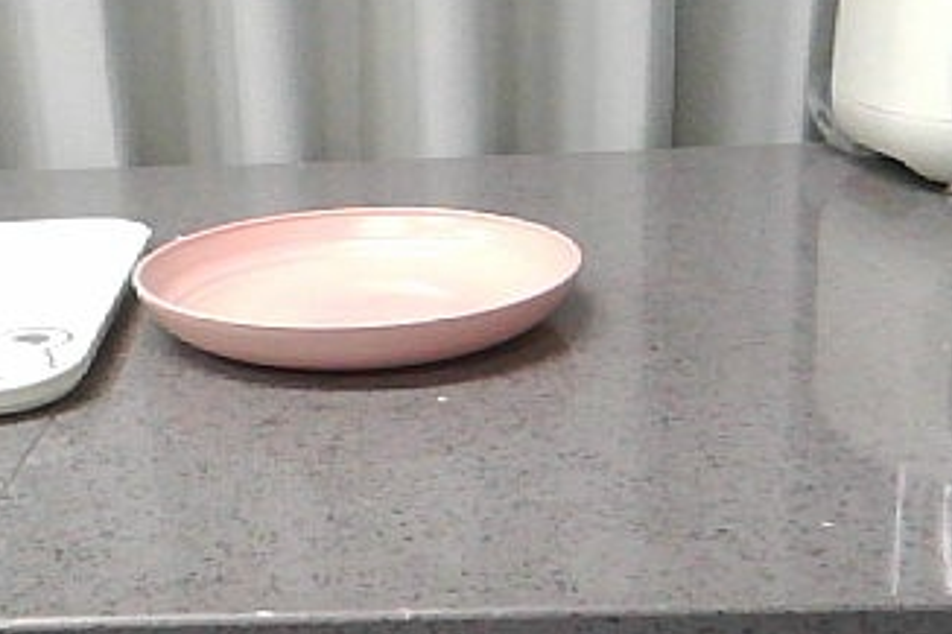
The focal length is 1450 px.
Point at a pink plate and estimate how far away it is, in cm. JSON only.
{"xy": [316, 290], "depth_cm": 66.8}
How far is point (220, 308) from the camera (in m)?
0.643
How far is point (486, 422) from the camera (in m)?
0.525
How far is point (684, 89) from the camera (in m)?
1.034
